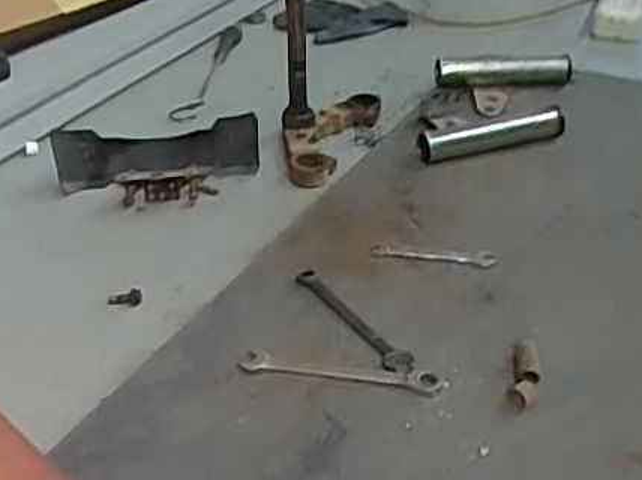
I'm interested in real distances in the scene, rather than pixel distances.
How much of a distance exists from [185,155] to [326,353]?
38.1 centimetres

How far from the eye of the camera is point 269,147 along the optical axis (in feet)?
3.519

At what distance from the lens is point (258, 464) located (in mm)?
637

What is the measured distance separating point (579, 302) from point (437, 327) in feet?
0.437

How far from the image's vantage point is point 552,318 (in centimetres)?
75.6

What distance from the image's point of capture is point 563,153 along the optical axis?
104.3cm

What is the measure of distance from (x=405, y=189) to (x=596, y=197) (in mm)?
211

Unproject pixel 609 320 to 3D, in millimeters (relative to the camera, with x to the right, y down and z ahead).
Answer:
(255, 71, 750)

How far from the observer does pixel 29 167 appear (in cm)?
105.7

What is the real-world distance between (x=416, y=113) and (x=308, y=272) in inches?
15.20

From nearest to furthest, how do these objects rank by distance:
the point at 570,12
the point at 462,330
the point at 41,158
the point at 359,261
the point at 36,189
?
the point at 462,330
the point at 359,261
the point at 36,189
the point at 41,158
the point at 570,12

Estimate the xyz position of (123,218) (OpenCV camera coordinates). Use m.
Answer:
(-0.230, -0.025, 0.968)

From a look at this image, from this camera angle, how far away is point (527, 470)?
24.92 inches

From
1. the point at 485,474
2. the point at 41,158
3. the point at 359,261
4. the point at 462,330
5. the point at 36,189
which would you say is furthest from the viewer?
the point at 41,158

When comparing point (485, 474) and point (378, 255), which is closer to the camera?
point (485, 474)

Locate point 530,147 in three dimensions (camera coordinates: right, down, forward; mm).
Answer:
(262, -116, 1057)

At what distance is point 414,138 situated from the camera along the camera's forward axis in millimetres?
1057

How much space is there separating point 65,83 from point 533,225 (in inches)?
25.63

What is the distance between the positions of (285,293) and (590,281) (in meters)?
0.298

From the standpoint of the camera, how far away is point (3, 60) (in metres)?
1.047

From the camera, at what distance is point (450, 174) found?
39.61 inches

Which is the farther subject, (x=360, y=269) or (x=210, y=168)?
(x=210, y=168)

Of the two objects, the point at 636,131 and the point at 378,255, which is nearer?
the point at 378,255
